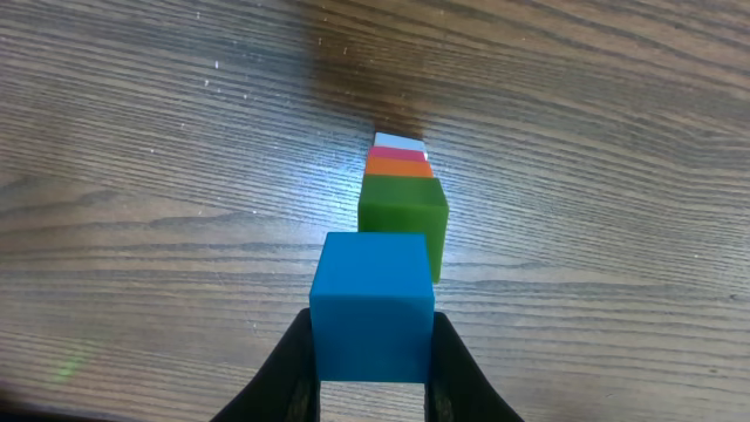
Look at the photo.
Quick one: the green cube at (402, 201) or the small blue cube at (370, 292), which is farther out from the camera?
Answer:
The green cube.
